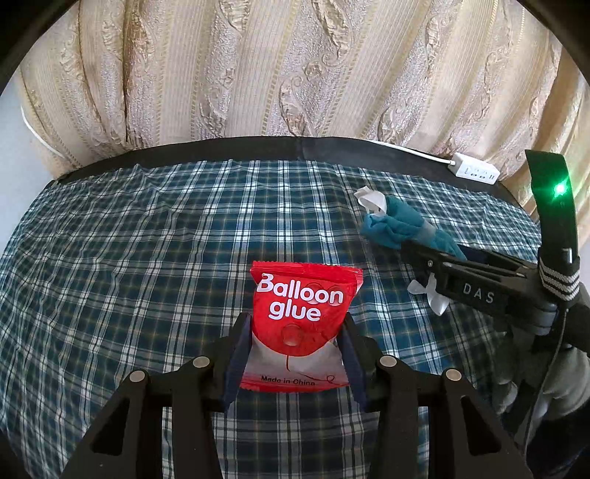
The surface at (246, 84) lies at roughly 9.9 inches from the camera.
In this image, the depth of the surface at (215, 387) is roughly 2.6 inches.
Checking the surface at (186, 115) against the surface at (426, 285), the farther from the camera turns out to be the surface at (186, 115).
